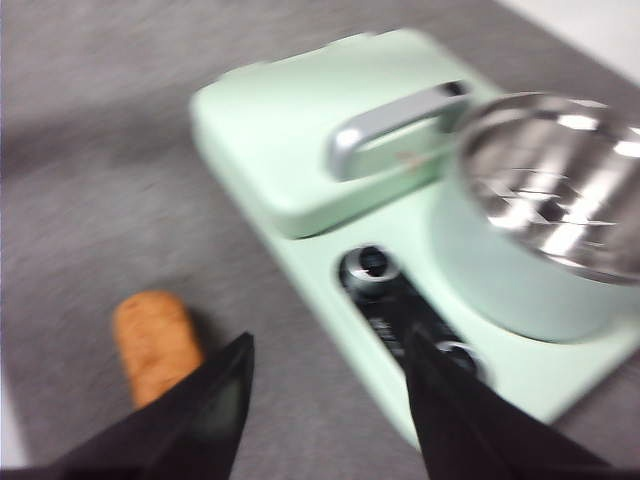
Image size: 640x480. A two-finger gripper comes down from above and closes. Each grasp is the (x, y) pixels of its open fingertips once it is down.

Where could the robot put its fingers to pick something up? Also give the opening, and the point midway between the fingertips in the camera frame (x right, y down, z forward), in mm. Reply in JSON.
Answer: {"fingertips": [[358, 314], [373, 238]], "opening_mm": 65, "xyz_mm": [27, 25, 317]}

